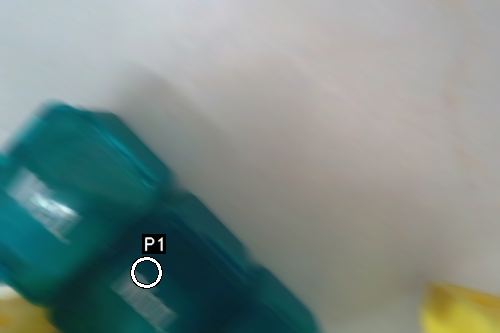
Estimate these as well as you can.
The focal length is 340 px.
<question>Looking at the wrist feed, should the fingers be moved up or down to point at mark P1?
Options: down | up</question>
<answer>up</answer>
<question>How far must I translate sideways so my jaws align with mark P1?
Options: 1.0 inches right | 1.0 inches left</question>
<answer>1.0 inches left</answer>
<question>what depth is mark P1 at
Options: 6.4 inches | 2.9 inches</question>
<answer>2.9 inches</answer>
